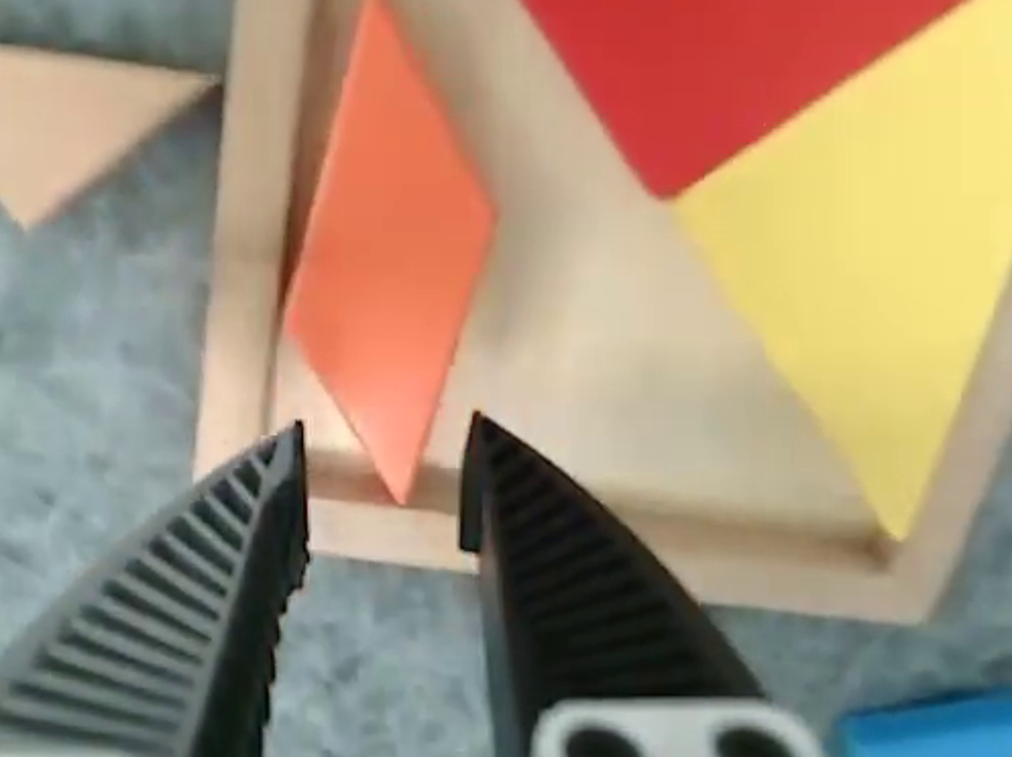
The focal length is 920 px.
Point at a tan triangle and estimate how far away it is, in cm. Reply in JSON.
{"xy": [31, 117], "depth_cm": 12.9}
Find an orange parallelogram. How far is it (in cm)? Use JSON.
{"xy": [391, 257], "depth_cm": 13.3}
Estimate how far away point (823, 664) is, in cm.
16.7
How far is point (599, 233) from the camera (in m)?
0.140
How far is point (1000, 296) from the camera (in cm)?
13.6
